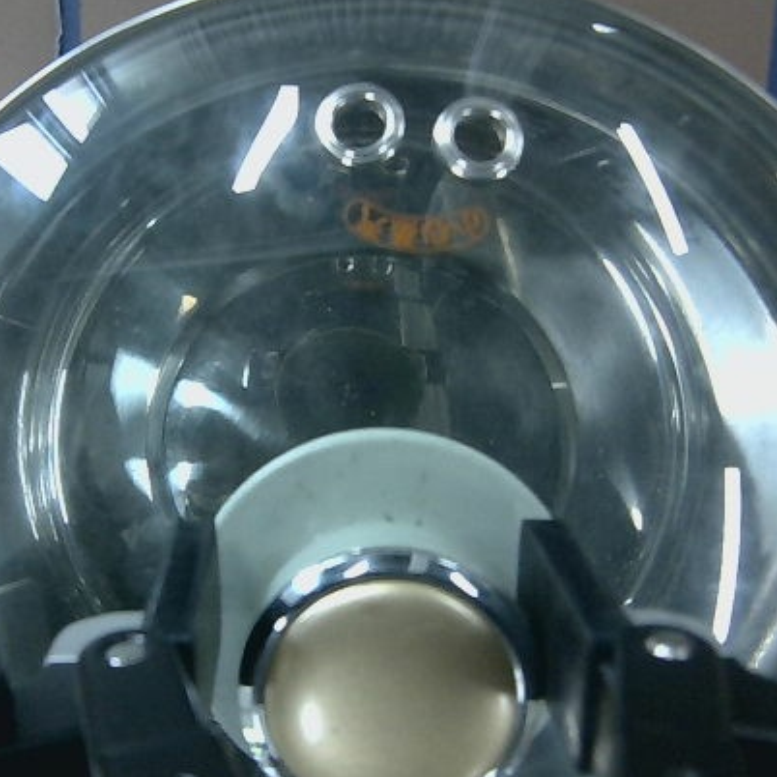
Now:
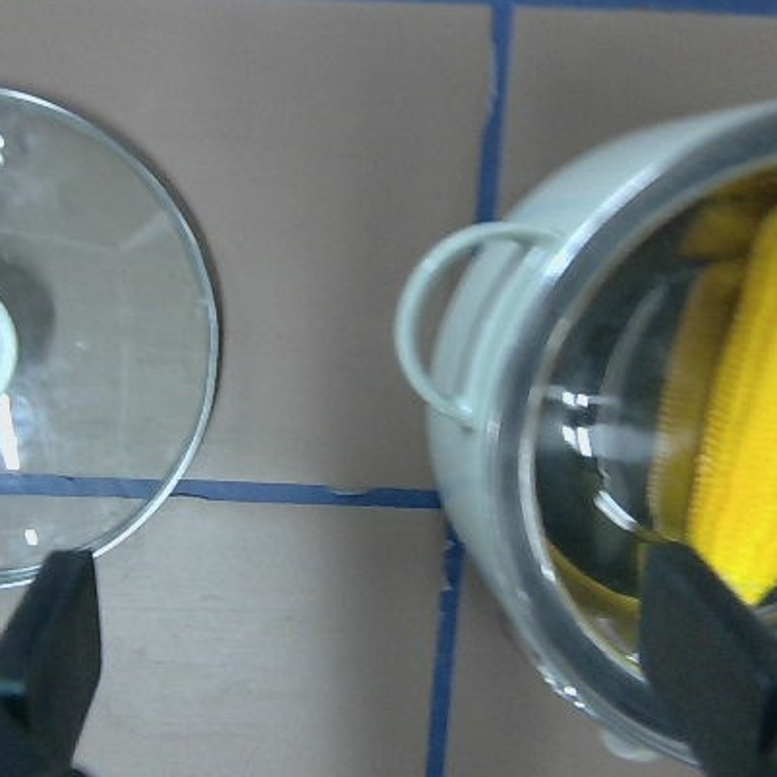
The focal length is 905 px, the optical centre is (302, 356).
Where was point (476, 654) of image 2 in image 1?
hidden
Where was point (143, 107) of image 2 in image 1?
out of view
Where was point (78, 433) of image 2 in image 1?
out of view
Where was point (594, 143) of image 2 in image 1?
hidden
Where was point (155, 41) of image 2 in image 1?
out of view
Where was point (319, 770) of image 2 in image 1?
out of view
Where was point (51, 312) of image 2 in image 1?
out of view
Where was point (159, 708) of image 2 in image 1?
out of view
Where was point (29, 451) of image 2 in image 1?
out of view
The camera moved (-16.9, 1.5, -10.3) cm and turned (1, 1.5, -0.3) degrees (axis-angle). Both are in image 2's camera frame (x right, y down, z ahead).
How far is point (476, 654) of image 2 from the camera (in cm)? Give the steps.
Same point in image 1: hidden, so can't triangulate
Estimated depth: about 44.0 cm
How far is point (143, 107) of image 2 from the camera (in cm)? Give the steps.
Same point in image 1: out of view, so can't triangulate
Estimated depth: about 40.7 cm
